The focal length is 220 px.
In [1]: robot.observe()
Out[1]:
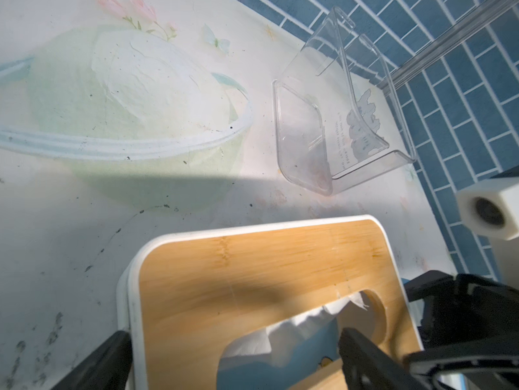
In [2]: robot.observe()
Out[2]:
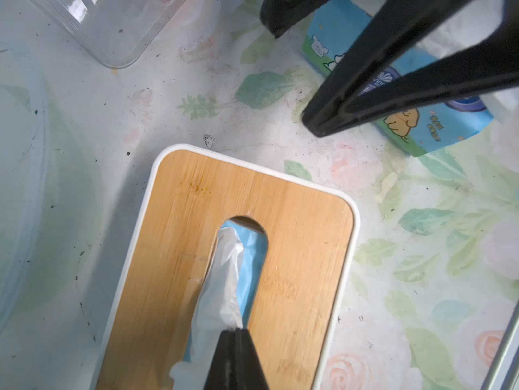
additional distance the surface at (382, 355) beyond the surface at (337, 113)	10.3 cm.
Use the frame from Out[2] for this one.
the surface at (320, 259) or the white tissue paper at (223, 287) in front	The white tissue paper at (223, 287).
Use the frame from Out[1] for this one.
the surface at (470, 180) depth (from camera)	60.3 cm.
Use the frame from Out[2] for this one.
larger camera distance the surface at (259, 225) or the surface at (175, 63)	The surface at (175, 63).
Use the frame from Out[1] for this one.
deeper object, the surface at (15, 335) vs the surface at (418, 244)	The surface at (418, 244).
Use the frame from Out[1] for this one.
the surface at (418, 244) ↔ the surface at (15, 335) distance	60.3 cm.
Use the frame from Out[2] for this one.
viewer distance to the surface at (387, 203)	20.8 cm.
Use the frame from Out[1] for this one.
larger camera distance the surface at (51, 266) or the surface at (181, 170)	The surface at (181, 170).
